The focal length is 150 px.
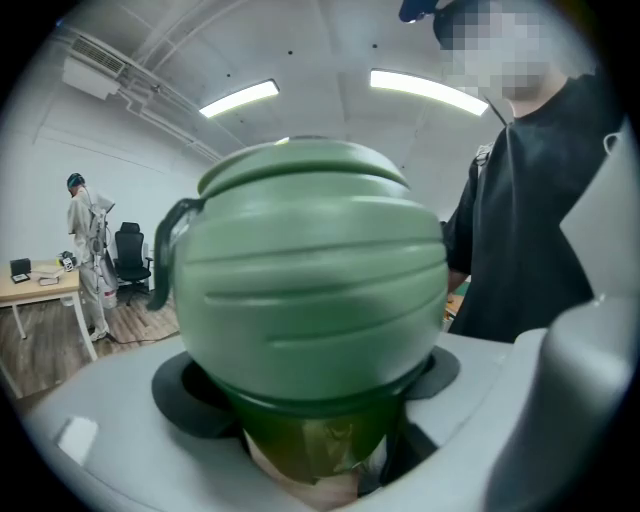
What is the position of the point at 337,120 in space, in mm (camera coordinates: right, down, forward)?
(420, -2654, 2421)

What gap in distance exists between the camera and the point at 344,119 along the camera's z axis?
2365 millimetres

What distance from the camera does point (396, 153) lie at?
10.135 feet

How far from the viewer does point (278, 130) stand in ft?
9.40

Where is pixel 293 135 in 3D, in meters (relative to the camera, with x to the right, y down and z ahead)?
(-0.548, -2.802, 3.032)

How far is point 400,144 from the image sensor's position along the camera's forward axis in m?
2.73

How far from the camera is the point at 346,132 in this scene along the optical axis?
108.45 inches

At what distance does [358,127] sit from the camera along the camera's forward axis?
2.52 m

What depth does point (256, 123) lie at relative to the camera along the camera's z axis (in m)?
2.59

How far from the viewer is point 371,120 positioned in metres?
2.25

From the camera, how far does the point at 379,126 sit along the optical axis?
2367mm

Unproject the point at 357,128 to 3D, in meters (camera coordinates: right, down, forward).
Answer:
(0.856, -2.604, 2.559)
